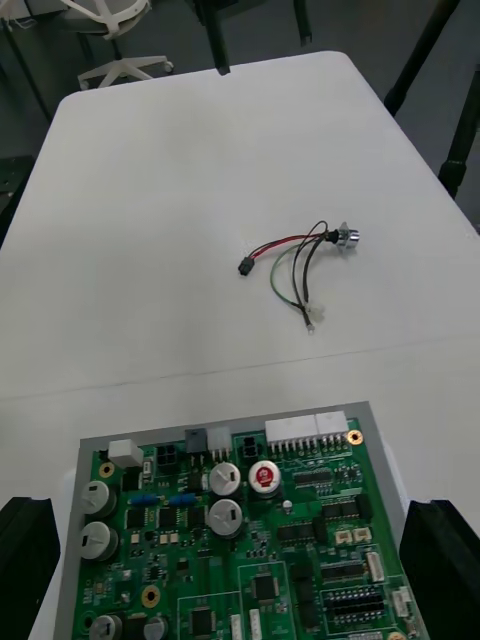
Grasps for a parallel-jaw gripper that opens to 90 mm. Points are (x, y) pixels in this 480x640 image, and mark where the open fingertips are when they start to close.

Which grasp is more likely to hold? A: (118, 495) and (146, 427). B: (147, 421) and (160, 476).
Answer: A

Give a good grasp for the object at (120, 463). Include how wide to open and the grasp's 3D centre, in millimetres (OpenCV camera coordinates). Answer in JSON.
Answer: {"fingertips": [[124, 490], [147, 432]], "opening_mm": 36, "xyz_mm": [-61, 86, 242]}

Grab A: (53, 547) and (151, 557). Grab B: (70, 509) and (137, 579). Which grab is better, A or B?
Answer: A

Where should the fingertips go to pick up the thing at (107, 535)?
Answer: [[55, 556], [150, 526]]

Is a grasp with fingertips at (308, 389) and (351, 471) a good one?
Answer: Yes

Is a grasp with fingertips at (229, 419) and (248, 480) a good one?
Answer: No

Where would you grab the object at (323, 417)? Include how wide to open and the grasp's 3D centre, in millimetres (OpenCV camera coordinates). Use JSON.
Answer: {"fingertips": [[284, 405], [303, 466]], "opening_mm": 40, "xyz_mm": [36, 70, 243]}

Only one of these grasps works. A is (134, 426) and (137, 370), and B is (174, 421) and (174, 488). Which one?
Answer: B

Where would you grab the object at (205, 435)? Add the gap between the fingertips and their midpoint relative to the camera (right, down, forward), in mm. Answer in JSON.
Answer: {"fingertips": [[184, 422], [189, 483]], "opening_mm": 38, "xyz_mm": [-29, 81, 244]}

